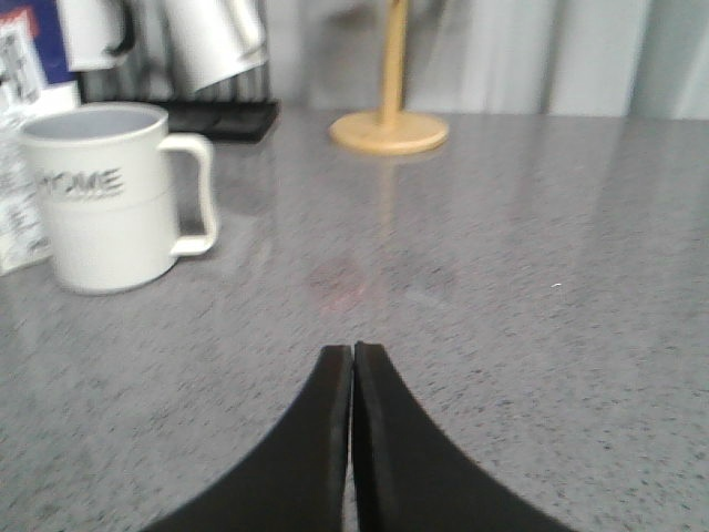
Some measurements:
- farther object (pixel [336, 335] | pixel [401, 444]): pixel [336, 335]
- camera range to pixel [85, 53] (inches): 23.1
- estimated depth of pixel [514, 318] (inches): 12.7
